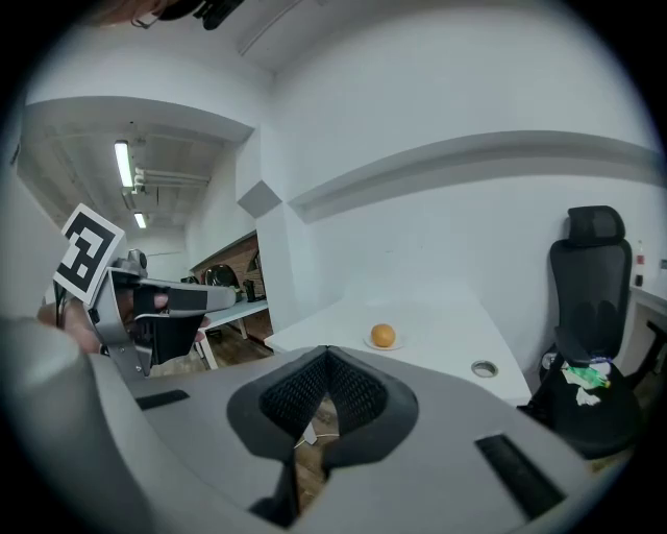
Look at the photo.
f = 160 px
How far away from the viewer does point (323, 262) sit (mm)? A rough figure will do.
=> roughly 1098 mm
Kindly provide the distance between point (372, 334) and point (323, 262). Report lengths in mm. A rough figure will do.
=> roughly 710 mm
Need the camera-distance difference: point (287, 283) minus point (372, 334). Report lengths in mm. A rough figure will do.
=> roughly 613 mm
Please determine whether point (468, 191) is closer to the camera than point (242, 353). Return a boolean.
=> true
Report the point-to-point distance between point (385, 264) and point (468, 191). Report lengths in mm. A rough figure will do.
=> roughly 564 mm
